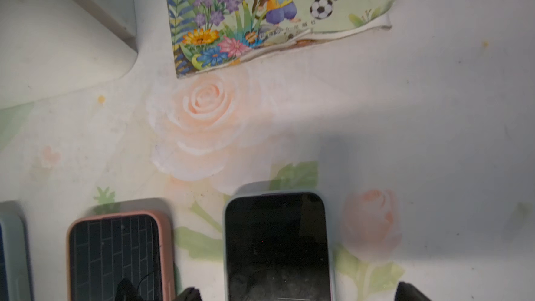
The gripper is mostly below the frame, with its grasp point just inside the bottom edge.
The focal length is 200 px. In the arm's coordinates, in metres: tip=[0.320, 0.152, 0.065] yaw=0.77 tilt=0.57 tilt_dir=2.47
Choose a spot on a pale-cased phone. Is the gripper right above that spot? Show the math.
Pale-cased phone: at (278, 265)
Where the gripper would land: (300, 263)
Gap right in the picture ≈ -0.016 m
Gap up in the picture ≈ -0.002 m
Picture right, in the arm's axes = (cos(yaw), sin(yaw)) = (cos(0.77), sin(0.77)) = (0.718, 0.696)
Picture up, in the arm's axes = (-sin(yaw), cos(yaw)) = (-0.696, 0.718)
Move = gap right × picture right + gap up × picture up = -0.016 × (0.718, 0.696) + (-0.002) × (-0.696, 0.718) = (-0.010, -0.013) m
New position = tip + move = (0.320, 0.152) + (-0.010, -0.013) = (0.310, 0.139) m
Distance to move = √((-0.010)² + (-0.013)²) = 0.016 m
Lined up (within 0.02 m)? 0.016 < 0.02, so yes
